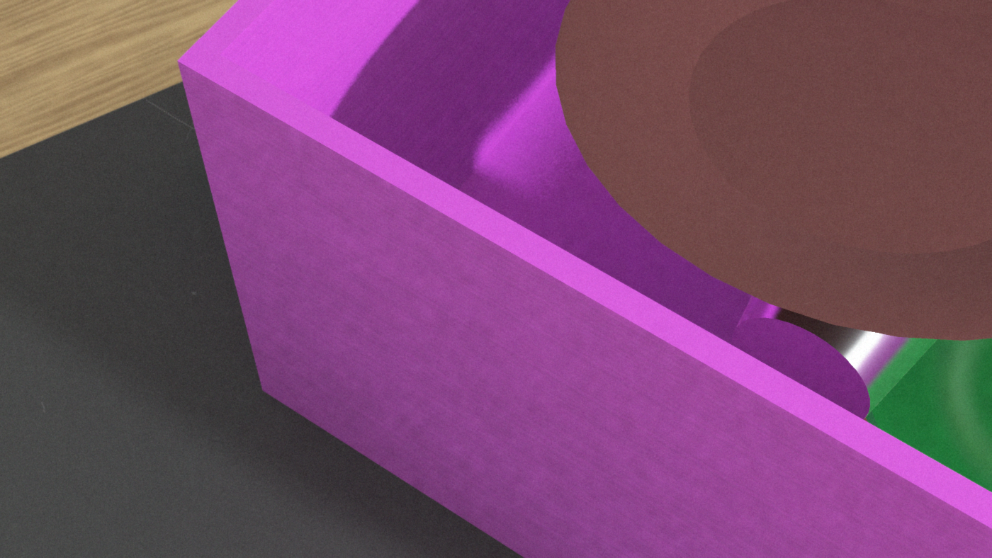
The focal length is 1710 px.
Tell me the distance from the viewpoint to the spot at (990, 540).
A) 0.461 metres
B) 0.065 metres
C) 0.240 metres
D) 0.124 metres

A

what depth is the spot at (535, 556) at
A) 0.129 metres
B) 0.225 metres
C) 0.679 metres
D) 0.391 metres

C

Quick one: depth of the spot at (533, 132)?
A) 0.431 metres
B) 1.477 metres
C) 2.736 metres
D) 0.797 metres

D

What depth would a depth sensor at the camera report for the spot at (698, 104)?
A) 0.595 metres
B) 0.913 metres

A

